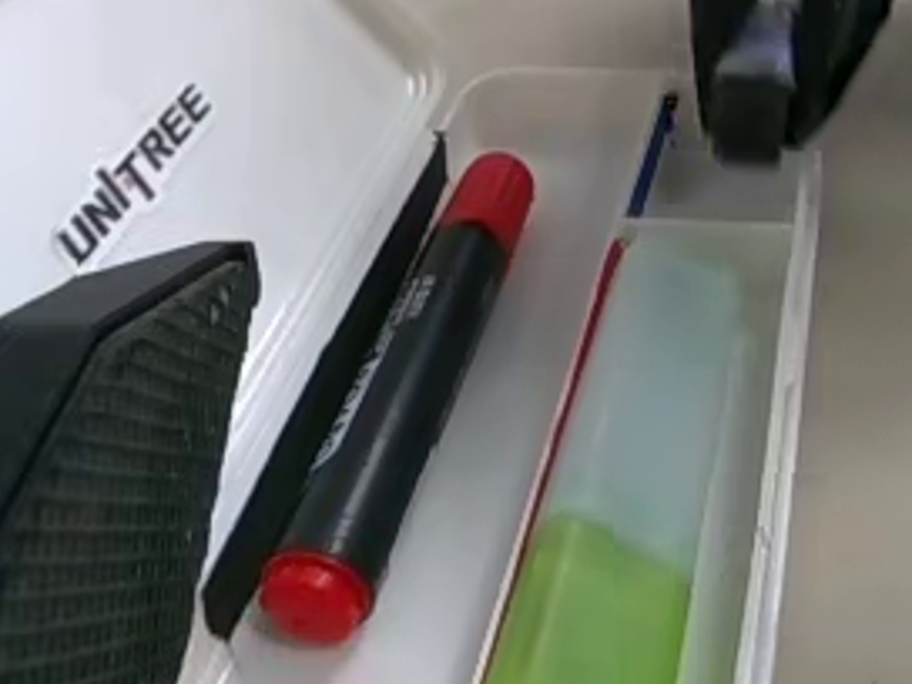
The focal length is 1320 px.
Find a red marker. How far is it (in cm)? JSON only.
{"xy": [326, 564], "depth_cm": 20.8}
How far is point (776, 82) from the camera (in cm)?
26.9
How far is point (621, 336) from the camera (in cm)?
24.5
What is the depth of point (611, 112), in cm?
33.0
